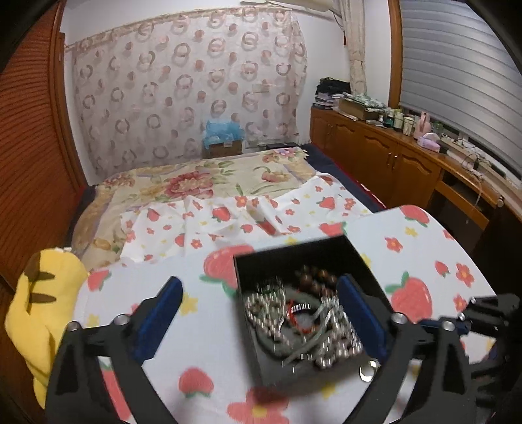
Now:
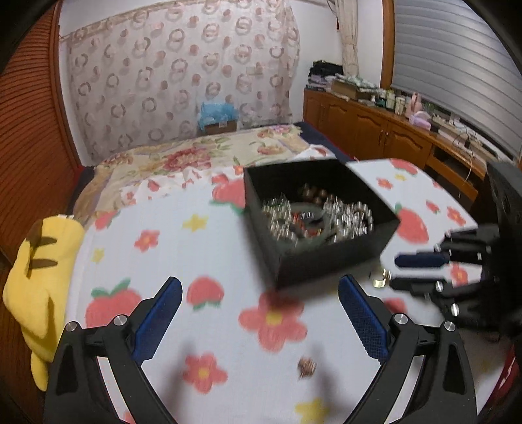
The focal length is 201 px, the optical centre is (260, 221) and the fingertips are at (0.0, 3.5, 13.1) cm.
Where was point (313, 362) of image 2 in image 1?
out of view
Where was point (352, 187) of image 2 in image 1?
[355, 269]
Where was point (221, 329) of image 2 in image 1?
[211, 417]
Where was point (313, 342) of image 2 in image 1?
out of view
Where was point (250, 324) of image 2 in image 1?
[237, 416]
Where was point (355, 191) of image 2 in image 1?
[358, 274]
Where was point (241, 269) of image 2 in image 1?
[231, 363]
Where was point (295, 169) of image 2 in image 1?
[292, 251]
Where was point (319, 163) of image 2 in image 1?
[318, 244]
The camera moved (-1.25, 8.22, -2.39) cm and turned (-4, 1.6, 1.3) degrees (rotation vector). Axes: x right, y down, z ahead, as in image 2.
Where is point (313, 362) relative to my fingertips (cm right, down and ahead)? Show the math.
Match in image 1: out of view, so can't triangulate
Estimated depth ≈ 12.6 cm
Right of the camera ≈ 4.2 cm
Down from the camera ≈ 11.1 cm
From the fingertips = (right, down, depth) - fingertips = (4.2, 11.1, 12.6) - (0.0, 3.5, 13.1) = (4.2, 7.6, -0.5) cm
Between the fingers? no
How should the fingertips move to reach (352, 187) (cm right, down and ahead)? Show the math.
Match in image 1: (355, 269)
Lens distortion: too large to triangulate
Estimated depth ≈ 22.5 cm
Right of the camera ≈ 11.2 cm
Down from the camera ≈ -4.3 cm
From the fingertips = (right, down, depth) - fingertips = (11.2, -4.3, 22.5) - (0.0, 3.5, 13.1) = (11.2, -7.8, 9.4) cm
Between the fingers? no
